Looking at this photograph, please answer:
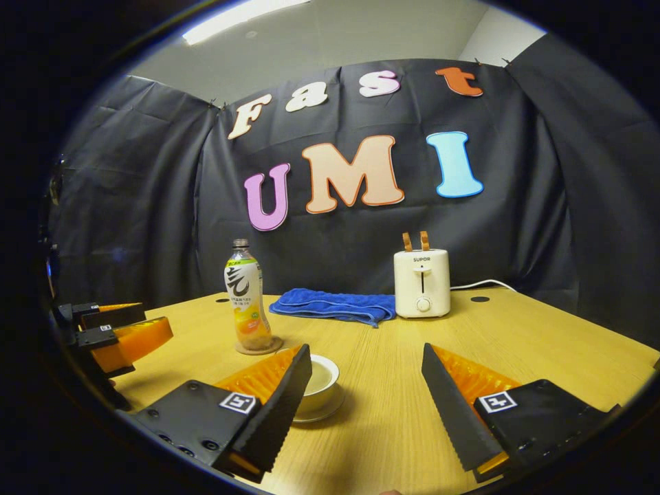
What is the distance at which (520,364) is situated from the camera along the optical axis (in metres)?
0.168

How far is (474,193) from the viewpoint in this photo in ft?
2.030

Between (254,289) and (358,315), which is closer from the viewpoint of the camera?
(254,289)

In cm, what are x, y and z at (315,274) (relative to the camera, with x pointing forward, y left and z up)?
(90.5, 6.0, -12.7)

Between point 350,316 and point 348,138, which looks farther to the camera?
point 348,138

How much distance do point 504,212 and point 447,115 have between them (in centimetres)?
53.7

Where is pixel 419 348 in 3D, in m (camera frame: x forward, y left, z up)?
(0.305, -0.141, -0.191)

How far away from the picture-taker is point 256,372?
10.1 centimetres

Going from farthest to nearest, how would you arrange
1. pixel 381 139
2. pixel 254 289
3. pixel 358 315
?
pixel 381 139 > pixel 358 315 > pixel 254 289

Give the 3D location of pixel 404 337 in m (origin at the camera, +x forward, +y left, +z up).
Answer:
(0.360, -0.133, -0.192)

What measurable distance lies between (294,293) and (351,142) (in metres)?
0.729

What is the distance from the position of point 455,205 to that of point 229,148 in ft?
4.294

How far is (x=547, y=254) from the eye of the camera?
1.528 feet

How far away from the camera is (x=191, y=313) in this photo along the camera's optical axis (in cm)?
60.7

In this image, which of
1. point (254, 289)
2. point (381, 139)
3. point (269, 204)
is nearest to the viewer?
point (254, 289)

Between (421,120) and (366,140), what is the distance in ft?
0.865

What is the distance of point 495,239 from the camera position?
22.34 inches

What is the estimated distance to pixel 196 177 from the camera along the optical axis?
1205mm

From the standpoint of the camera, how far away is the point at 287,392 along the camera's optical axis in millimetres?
88

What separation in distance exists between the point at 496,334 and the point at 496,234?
44.5cm

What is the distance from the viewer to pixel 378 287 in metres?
0.817

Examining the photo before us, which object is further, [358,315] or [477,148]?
[477,148]

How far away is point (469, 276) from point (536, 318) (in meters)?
0.353
